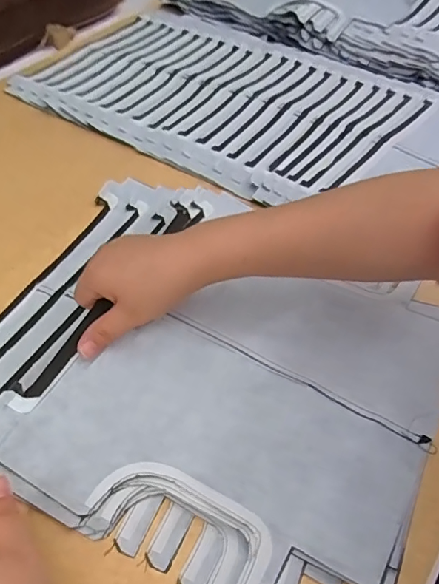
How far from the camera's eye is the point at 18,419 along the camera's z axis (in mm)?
343

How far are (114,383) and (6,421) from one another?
3.36 inches

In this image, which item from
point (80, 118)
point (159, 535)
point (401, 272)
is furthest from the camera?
point (80, 118)

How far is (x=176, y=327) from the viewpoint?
1.325 ft

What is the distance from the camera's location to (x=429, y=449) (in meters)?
0.35

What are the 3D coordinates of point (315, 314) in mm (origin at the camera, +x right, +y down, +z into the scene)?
(89, 24, 444)

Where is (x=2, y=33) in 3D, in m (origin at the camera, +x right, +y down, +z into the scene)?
(-0.333, -0.386, 0.793)

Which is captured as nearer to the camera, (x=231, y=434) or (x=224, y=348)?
(x=231, y=434)

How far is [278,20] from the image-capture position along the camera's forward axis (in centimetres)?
87.2

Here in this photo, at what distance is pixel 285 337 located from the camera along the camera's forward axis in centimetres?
41.7

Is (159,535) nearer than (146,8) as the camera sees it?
Yes

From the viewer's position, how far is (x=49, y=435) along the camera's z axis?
34.2 cm

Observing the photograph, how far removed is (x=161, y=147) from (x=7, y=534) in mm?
501

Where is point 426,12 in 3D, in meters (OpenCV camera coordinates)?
(0.324, -0.428, 0.837)

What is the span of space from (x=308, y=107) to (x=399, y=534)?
0.58 metres

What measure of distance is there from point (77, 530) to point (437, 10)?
905mm

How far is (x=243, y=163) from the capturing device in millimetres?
618

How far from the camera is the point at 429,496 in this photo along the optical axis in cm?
33.5

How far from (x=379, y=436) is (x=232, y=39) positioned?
742 millimetres

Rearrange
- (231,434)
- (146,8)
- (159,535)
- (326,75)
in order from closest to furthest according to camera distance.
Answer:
(159,535) → (231,434) → (326,75) → (146,8)

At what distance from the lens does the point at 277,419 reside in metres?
0.36

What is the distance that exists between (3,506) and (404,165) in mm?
576
